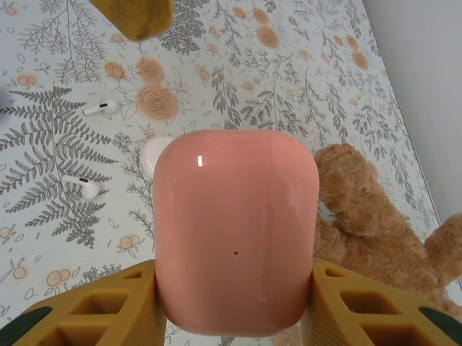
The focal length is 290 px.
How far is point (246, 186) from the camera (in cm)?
6.8
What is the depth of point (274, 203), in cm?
6.9
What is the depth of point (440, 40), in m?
0.52
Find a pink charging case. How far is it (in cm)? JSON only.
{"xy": [236, 192], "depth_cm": 6.8}
